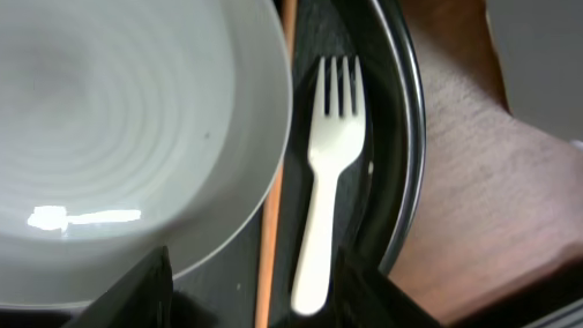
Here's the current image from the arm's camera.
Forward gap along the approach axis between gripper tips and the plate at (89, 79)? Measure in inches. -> Roughly 2.7in
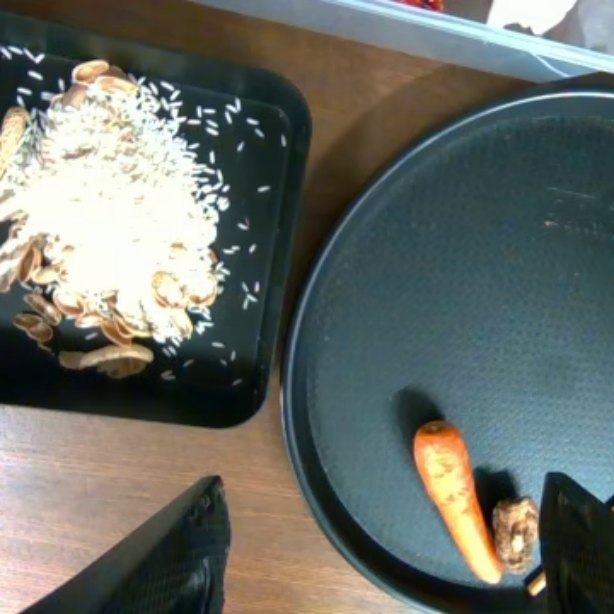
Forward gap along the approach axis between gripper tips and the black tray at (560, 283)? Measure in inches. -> Roughly 10.0in
